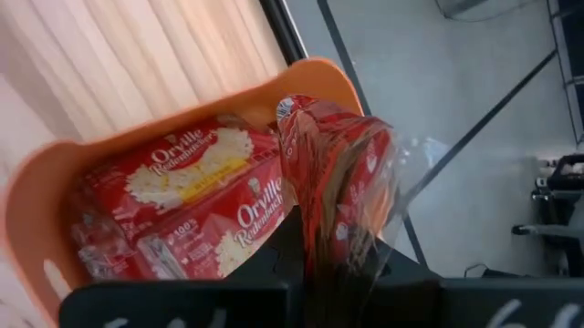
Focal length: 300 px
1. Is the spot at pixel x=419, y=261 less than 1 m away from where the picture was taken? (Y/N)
N
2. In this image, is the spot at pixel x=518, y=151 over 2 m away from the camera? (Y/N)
Y
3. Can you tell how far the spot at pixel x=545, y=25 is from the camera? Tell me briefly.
The depth is 3.50 m.
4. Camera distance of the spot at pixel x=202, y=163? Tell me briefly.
The depth is 0.26 m.
